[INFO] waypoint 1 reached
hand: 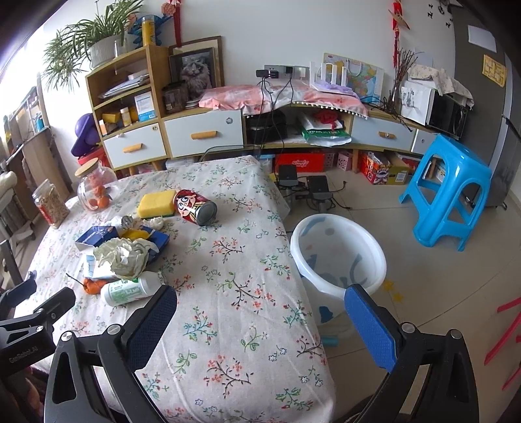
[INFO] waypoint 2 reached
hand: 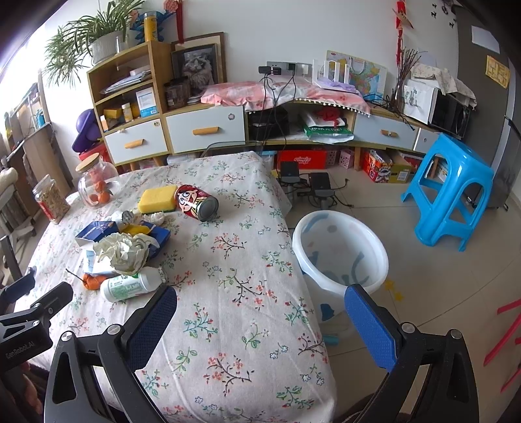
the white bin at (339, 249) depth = 43.8cm
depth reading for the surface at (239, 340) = 21.7cm
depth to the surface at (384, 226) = 78.3cm
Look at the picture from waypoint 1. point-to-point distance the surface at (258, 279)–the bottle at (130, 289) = 19.4cm
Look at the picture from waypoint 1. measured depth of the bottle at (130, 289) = 24.0cm
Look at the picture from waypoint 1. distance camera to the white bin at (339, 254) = 44.0cm
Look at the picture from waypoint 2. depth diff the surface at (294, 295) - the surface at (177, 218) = -11.7cm
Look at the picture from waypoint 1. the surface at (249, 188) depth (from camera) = 45.0cm
